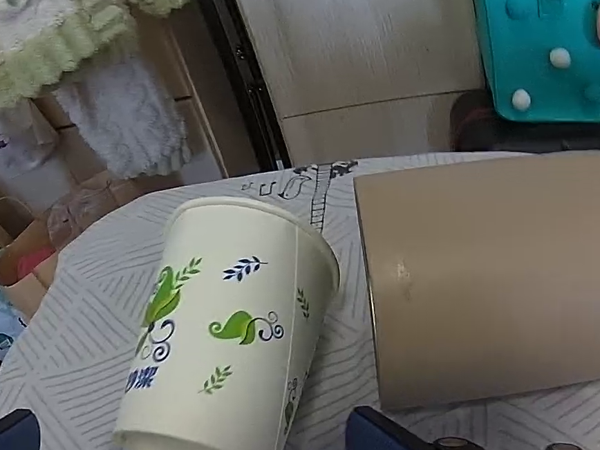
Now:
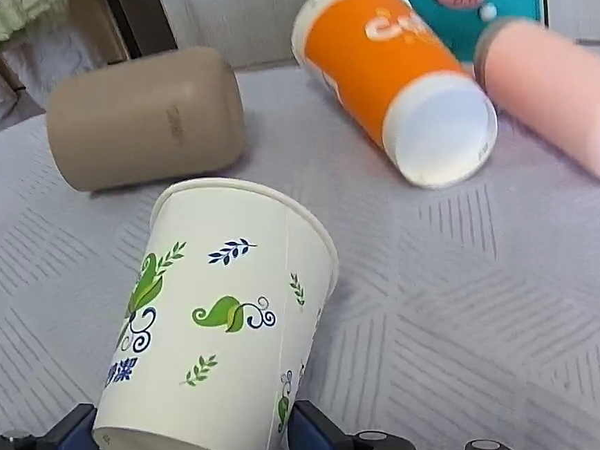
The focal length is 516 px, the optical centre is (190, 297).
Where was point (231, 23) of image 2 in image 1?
[333, 54]
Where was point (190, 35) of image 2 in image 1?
[282, 67]
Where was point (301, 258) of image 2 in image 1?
moved
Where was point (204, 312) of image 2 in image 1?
moved
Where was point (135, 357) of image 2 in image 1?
moved
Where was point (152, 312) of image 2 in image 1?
moved
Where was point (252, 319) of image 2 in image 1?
moved
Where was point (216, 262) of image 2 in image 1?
moved
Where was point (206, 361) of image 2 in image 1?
moved
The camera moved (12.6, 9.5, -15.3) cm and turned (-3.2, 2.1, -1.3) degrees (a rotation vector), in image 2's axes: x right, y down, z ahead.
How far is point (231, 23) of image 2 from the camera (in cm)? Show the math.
In image 1: (333, 54)
Lens distortion: too large to triangulate
Depth by eye ≈ 84.2 cm
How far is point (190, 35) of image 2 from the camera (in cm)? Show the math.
In image 1: (282, 67)
Lens distortion: too large to triangulate
Depth by eye ≈ 87.9 cm
